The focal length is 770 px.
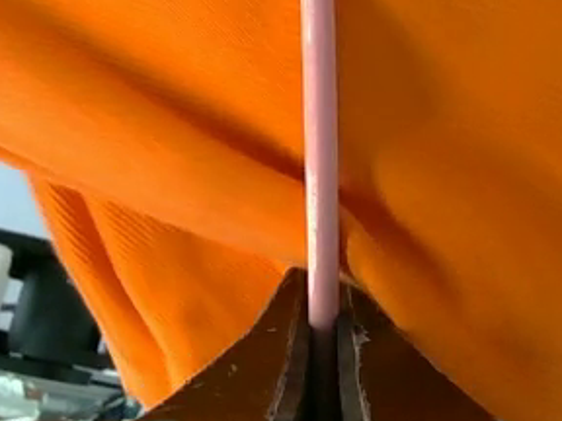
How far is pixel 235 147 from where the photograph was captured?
13.9cm

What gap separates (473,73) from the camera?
5.48 inches

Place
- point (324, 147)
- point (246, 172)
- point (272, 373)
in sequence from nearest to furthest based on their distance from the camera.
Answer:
point (272, 373), point (324, 147), point (246, 172)

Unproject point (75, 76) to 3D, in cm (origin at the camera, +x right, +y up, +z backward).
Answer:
(-3.5, 2.3, -13.2)

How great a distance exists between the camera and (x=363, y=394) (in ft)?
0.280

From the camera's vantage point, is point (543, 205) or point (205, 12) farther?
point (543, 205)

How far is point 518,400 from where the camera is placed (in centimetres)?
15.2

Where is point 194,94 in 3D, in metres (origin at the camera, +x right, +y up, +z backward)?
(-0.015, 0.020, -0.135)

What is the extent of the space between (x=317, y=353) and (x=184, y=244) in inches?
2.17

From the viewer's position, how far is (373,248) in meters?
0.145

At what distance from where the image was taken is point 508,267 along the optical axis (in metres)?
0.150

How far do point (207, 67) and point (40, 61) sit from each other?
2.8 cm

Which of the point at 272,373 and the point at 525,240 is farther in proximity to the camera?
the point at 525,240

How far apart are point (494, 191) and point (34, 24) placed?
0.293 feet

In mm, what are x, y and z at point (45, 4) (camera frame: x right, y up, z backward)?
(-39, 35, -130)

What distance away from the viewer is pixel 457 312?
14.9 cm

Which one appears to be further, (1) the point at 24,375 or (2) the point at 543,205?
(1) the point at 24,375

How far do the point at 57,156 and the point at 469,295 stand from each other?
8.2 cm

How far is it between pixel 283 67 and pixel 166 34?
20mm

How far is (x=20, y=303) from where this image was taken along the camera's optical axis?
538 millimetres

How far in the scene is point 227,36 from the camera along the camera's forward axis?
0.130m

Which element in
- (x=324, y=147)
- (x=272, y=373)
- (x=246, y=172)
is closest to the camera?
(x=272, y=373)

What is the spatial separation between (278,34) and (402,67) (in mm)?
24
